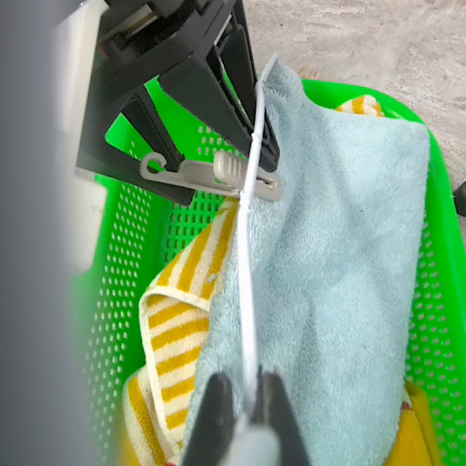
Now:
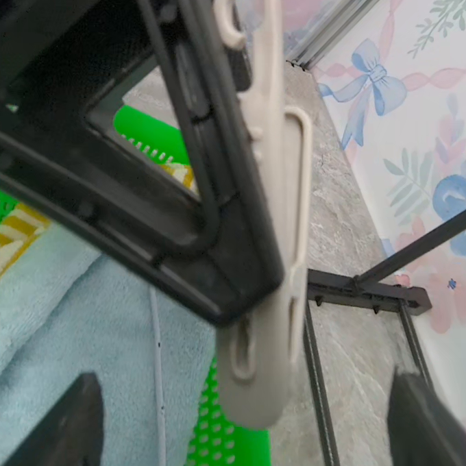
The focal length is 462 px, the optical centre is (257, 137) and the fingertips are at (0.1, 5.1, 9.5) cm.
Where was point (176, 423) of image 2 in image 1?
[390, 344]
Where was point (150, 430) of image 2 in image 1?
[368, 352]
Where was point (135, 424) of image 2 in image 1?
[353, 347]
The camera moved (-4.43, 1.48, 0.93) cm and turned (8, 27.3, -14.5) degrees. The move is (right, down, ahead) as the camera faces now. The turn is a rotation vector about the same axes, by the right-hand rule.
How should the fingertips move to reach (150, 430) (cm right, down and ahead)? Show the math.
Match in image 1: (368, 352)
Lens distortion: small
Corrected for the turn = (368, 352) rotated by (-8, -27.3, 14.5) degrees = (71, 439)
Shift in x = 71 - 150 = -79 px
Pixels from centre = 71 - 257 = -186 px
Depth = (focal length * move right - pixels from centre * move ahead) / shift = (462 * (-4.43) - (-186) * 0.93) / (-79) = (-2046.66 - (-172.98)) / (-79) = -1873.68 / (-79) = 23.7 cm
Right of the camera: about -5.5 cm
Down from the camera: about 14.0 cm
From the fingertips = (right, down, depth) - fingertips = (-5.5, 14.0, 23.7) - (0.1, 5.1, 9.5) = (-5.6, 8.9, 14.2) cm
Is that point where the fingertips would close? no
